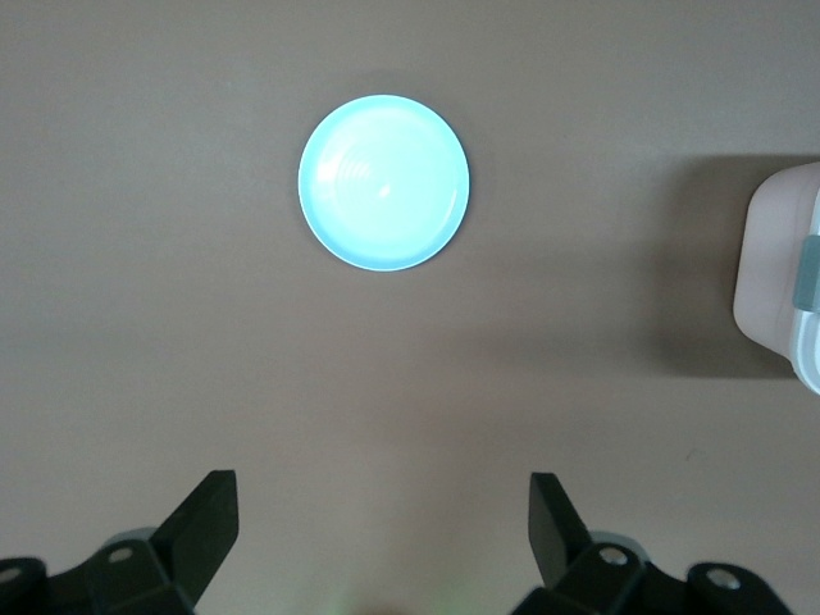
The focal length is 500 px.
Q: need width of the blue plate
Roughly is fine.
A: Roughly 7 inches.
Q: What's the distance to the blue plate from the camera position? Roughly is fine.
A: Roughly 22 inches.
